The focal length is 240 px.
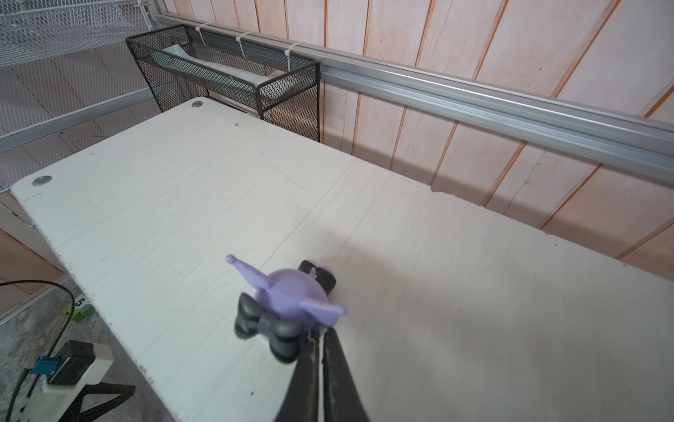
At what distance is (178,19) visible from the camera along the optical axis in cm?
48.0

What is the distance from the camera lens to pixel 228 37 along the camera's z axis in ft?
1.30

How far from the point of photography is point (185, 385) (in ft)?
0.36

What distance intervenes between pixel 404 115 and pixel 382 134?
4.7 cm

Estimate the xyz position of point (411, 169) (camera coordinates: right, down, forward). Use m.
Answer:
(0.141, -0.058, 0.379)

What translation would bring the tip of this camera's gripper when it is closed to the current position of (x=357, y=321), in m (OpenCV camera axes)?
(0.018, 0.006, 0.031)

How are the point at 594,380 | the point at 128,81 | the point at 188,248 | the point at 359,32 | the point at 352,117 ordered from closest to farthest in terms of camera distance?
1. the point at 594,380
2. the point at 188,248
3. the point at 359,32
4. the point at 352,117
5. the point at 128,81

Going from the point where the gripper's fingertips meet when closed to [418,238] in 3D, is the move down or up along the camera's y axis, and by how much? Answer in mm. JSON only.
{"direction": "up", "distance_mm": 31}

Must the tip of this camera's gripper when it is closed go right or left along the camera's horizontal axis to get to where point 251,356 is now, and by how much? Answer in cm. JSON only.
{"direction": "left", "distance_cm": 3.7}

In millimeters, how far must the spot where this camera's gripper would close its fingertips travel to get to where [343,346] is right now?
29

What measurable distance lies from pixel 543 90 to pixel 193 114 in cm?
37.7

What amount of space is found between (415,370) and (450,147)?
29.0 cm

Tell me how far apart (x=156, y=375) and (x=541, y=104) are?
1.166ft

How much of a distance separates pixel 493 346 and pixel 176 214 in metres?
0.21

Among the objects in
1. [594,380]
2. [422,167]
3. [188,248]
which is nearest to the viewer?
[594,380]

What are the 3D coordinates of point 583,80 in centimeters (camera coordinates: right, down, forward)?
(24.0, -10.9, 21.6)

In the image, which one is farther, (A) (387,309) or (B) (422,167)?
(B) (422,167)

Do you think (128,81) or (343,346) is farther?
(128,81)

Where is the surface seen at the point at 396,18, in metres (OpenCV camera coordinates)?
(0.087, -0.211, 0.280)

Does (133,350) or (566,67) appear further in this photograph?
(566,67)

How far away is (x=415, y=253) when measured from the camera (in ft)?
0.50

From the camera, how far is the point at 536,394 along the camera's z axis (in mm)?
105

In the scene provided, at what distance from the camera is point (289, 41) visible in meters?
0.36

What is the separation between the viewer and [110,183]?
0.665 ft

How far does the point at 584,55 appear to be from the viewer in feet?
0.69

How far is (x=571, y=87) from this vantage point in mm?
223

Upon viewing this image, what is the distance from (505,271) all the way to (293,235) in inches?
5.29
